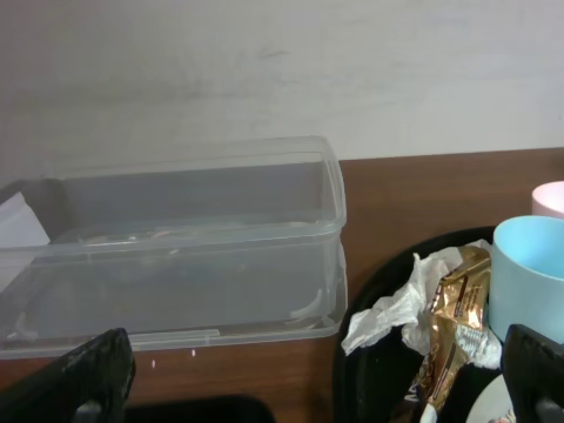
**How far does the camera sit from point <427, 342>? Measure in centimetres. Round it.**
Depth: 27 centimetres.

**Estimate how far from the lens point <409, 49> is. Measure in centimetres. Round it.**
I'd estimate 53 centimetres.

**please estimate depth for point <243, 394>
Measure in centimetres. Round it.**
The camera is 27 centimetres from point <243, 394>.

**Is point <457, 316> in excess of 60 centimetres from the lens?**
no

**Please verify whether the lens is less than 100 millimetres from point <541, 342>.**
yes

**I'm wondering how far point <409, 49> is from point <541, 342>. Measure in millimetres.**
I get 542 millimetres.

